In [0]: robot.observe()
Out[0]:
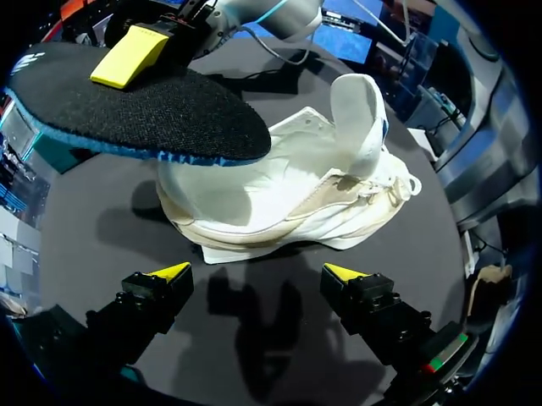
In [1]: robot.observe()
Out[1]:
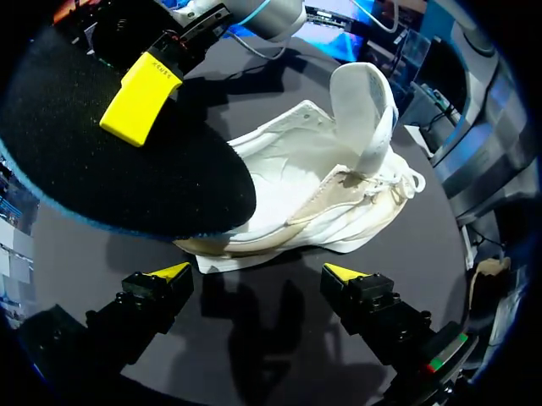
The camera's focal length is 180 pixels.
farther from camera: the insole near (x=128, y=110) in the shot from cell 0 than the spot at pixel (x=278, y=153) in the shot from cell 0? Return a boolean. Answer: False
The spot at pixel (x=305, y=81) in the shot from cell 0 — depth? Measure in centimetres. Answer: 35 cm
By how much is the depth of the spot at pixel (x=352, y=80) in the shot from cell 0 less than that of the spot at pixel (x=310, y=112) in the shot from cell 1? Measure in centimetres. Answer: 3 cm
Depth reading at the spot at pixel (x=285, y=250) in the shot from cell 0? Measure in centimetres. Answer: 19 cm
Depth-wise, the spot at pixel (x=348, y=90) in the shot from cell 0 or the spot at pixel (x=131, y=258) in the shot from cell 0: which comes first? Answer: The spot at pixel (x=348, y=90) in the shot from cell 0
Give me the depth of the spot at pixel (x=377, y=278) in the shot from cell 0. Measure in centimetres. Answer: 7 cm
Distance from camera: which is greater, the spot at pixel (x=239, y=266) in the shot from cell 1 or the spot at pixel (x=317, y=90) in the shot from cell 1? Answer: The spot at pixel (x=317, y=90) in the shot from cell 1
